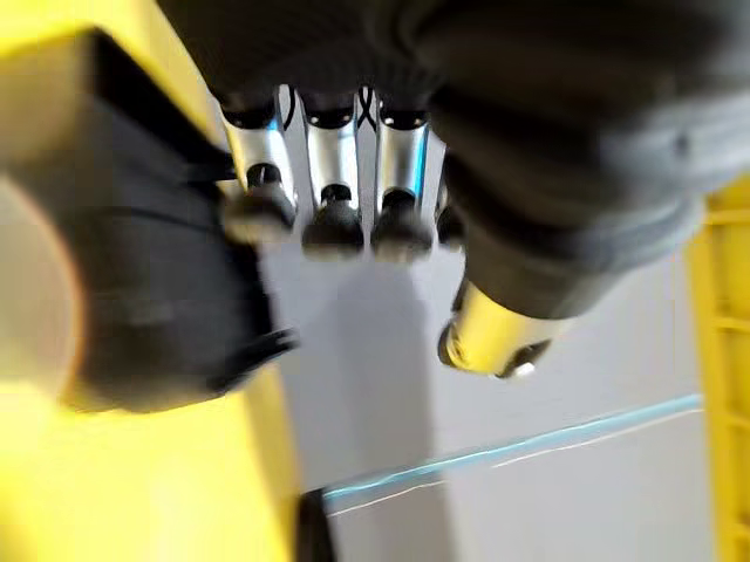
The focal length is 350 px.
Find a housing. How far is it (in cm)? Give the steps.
Location: (142, 269)
Opposite edges: (82, 32), (189, 403)
Span in pixels = sqrt((189 - 82)^2 + (403 - 32)^2) = 386 px
True span: about 14.0 cm
Depth = focal length * true span / span in pixels = 350 * 14.0 / 386 = 12.7 cm
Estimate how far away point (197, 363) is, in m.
0.149
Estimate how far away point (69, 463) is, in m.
0.087
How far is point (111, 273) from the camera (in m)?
0.112
